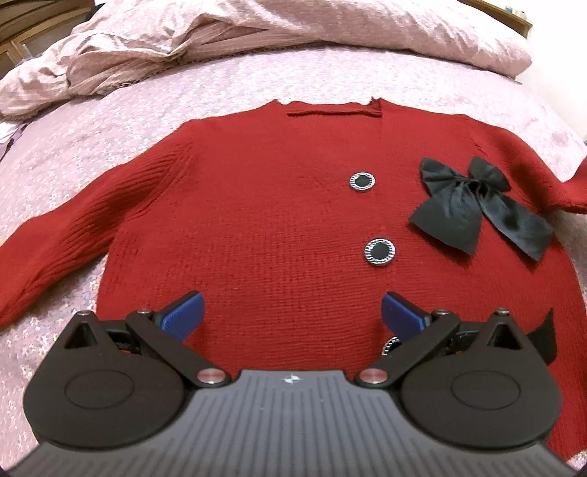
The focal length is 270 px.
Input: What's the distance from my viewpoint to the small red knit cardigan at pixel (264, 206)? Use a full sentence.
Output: From the lens, the small red knit cardigan at pixel (264, 206) is about 222 mm away.
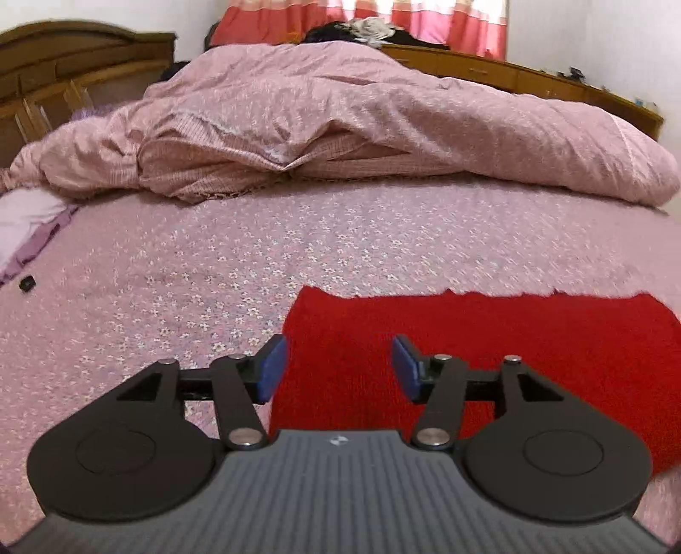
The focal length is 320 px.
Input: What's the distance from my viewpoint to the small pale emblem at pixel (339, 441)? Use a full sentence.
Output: From the lens, the small pale emblem at pixel (339, 441) is about 59 mm away.
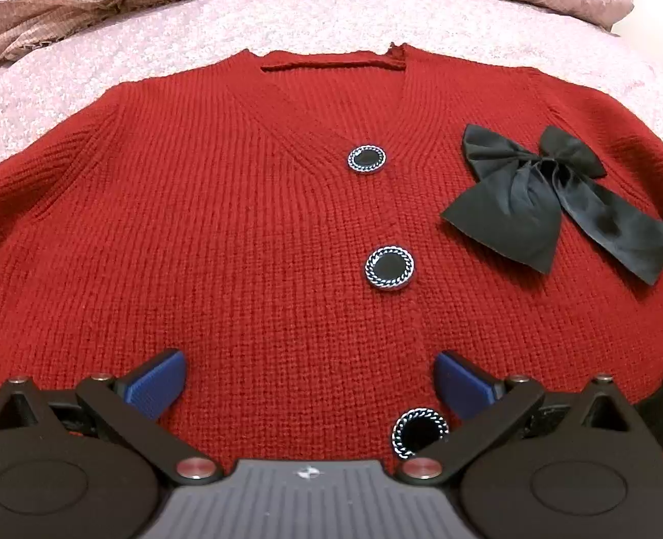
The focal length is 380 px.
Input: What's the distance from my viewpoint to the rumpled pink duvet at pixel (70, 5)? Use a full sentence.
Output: From the lens, the rumpled pink duvet at pixel (70, 5) is about 370 mm away.
